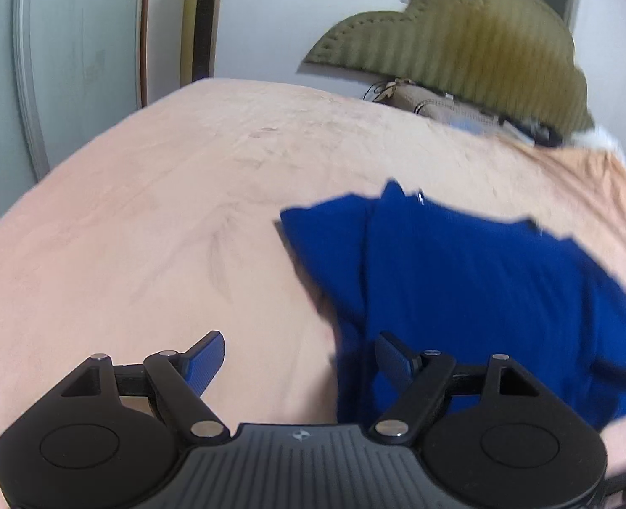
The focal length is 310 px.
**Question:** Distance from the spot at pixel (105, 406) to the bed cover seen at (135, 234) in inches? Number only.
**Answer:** 7.9

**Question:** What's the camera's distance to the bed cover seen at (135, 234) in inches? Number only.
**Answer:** 8.9

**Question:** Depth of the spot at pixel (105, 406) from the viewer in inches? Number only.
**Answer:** 2.2

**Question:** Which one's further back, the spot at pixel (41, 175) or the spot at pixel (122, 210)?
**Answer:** spot at pixel (41, 175)

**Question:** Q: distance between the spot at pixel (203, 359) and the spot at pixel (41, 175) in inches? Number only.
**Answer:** 34.3

